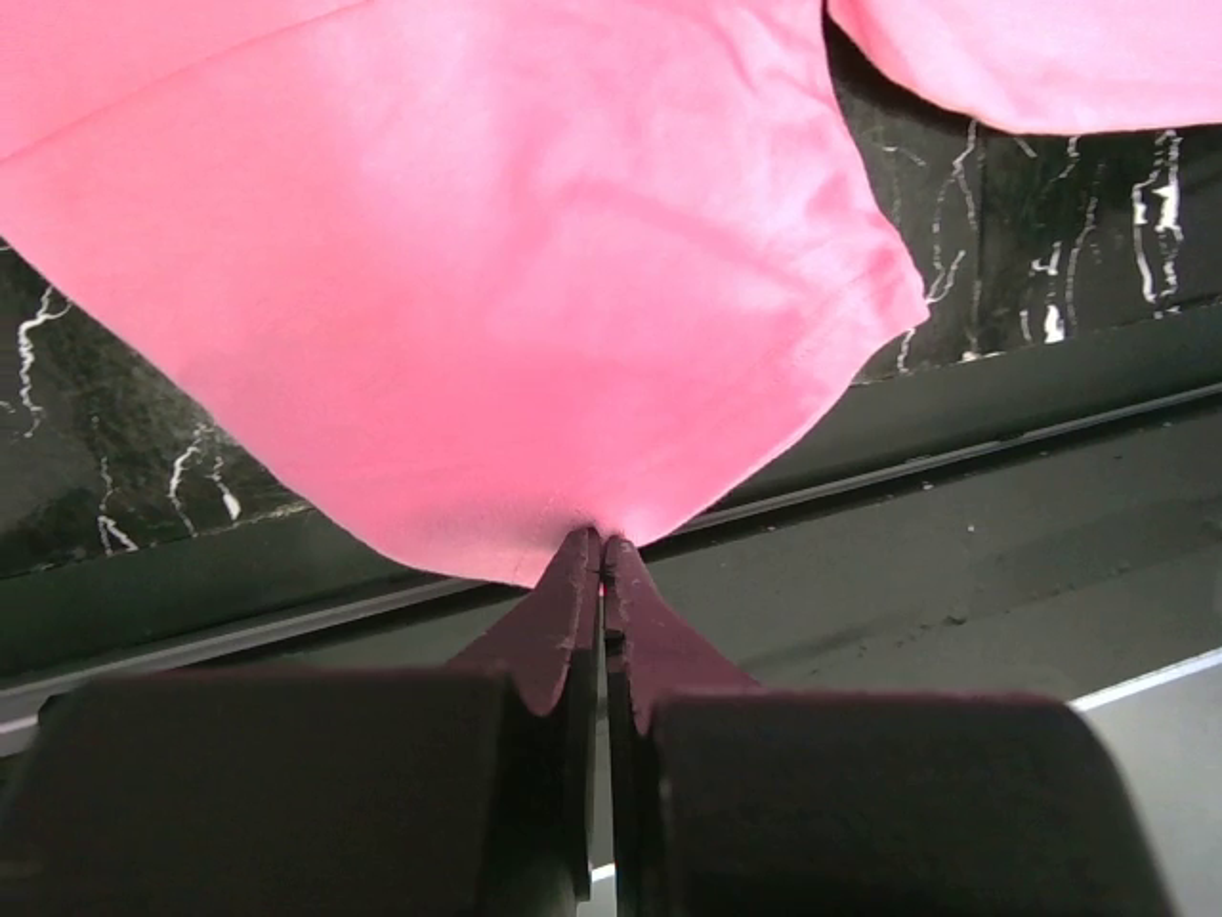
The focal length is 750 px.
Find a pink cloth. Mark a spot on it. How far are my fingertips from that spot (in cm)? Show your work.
Where the fingertips would meet: at (604, 562), depth ≈ 14.9 cm
Pink cloth: at (516, 272), depth ≈ 18.9 cm
Forward = object depth − fingertip depth = 18.9 − 14.9 = 4.0 cm
Right of the fingertips ≈ -2.3 cm
Down from the fingertips ≈ -6.8 cm
Straight-line distance = √(forward² + right² + down²) = √(4.0² + (-2.3)² + (-6.8)²) = 8.2 cm
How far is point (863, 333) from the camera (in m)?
0.216
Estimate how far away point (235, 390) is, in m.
0.185
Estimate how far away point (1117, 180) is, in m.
0.248
